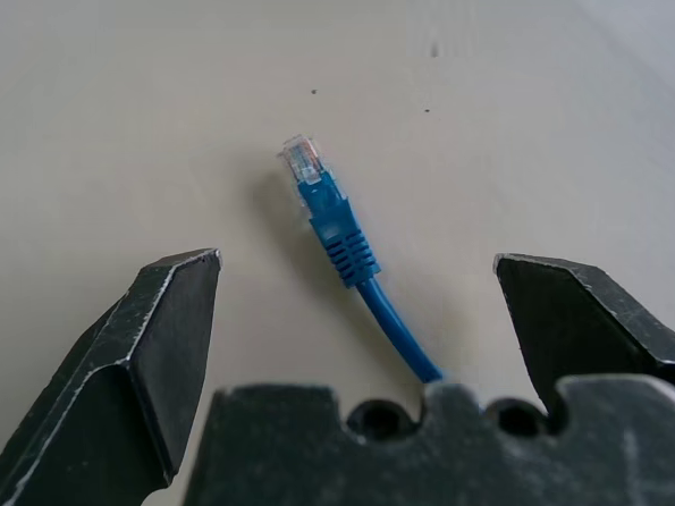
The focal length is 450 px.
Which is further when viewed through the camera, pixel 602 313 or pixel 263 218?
pixel 263 218

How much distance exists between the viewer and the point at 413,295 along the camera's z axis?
0.12 meters

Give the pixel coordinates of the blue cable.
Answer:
(340,228)

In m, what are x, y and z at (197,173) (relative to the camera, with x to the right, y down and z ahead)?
(-0.041, -0.023, 0.129)

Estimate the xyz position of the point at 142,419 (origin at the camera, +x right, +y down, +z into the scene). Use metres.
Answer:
(-0.028, 0.024, 0.062)

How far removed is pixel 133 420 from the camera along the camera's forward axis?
0.205ft

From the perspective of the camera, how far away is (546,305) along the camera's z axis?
3.29 inches

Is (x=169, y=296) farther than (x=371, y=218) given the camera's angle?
No

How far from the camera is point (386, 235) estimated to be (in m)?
0.12

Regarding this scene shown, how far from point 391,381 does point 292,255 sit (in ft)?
0.14

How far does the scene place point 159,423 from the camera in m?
0.06

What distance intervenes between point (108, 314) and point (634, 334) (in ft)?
0.25

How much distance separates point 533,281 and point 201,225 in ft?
0.28

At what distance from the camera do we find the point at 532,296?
88mm

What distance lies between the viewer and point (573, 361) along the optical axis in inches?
2.97

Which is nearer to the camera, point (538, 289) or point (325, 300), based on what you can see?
point (538, 289)

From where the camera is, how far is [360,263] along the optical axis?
117 mm

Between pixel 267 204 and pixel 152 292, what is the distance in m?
0.06
